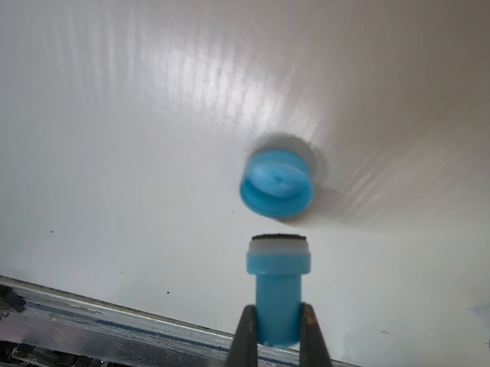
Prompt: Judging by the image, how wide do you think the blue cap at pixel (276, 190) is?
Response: 2.6 cm

